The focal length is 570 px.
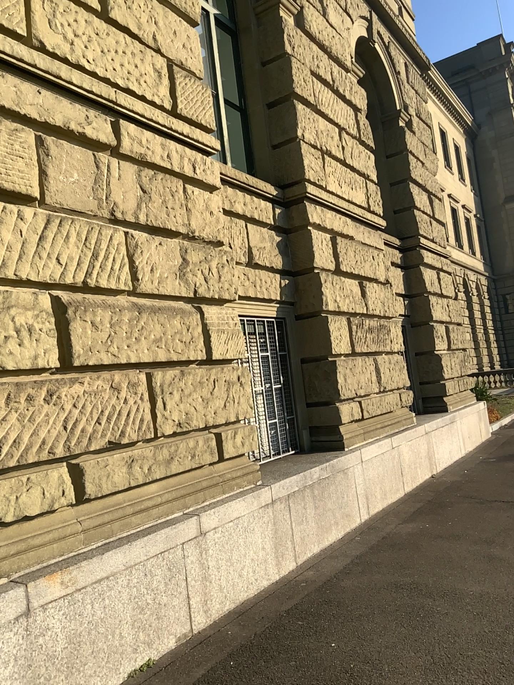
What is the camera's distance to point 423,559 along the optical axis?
14.4 ft

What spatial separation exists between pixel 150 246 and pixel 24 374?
1449 mm

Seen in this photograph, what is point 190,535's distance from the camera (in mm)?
3760

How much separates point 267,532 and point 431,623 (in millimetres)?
1413

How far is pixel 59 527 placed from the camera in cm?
313

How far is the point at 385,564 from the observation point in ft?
14.4

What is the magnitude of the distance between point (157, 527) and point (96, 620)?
0.68 metres

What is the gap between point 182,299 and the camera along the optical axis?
432 cm

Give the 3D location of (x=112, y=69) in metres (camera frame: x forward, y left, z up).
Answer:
(4.07, 1.03, 1.90)

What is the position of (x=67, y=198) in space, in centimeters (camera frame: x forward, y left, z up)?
(359, 119, 86)

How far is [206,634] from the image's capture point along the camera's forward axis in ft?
11.5

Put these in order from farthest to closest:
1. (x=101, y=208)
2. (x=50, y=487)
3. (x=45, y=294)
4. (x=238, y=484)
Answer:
(x=238, y=484) > (x=101, y=208) > (x=45, y=294) > (x=50, y=487)

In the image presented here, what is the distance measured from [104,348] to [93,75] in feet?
6.22

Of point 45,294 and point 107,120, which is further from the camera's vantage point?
point 107,120

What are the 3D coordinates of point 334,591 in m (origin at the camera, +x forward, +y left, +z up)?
(4.05, -0.56, -1.82)

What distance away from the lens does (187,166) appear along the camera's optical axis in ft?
15.6

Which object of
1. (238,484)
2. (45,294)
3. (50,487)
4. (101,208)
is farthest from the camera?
(238,484)

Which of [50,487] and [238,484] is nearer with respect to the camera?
[50,487]

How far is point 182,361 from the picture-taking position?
418cm

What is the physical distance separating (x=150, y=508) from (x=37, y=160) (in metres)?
2.29

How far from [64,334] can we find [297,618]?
2.34 metres

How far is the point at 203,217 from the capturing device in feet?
16.0
